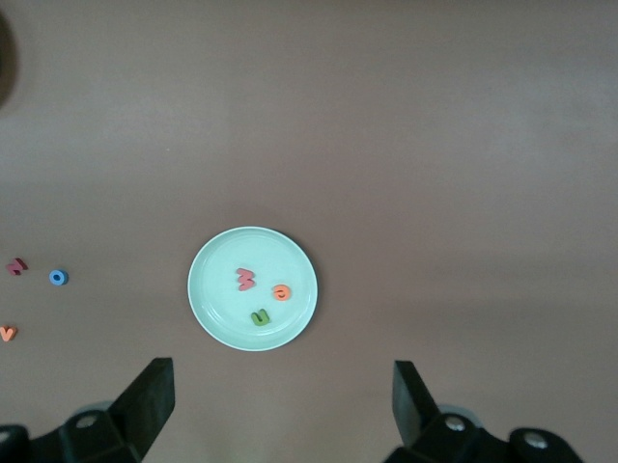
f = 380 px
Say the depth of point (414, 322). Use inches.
It's about 23 in away.

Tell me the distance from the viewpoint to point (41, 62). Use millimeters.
Roughly 551 mm.

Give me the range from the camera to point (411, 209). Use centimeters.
56 cm or so.

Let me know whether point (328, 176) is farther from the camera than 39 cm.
Yes.

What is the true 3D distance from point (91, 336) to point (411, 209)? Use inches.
Roughly 22 in in a straight line.

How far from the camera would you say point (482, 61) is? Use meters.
Roughly 0.53 m.

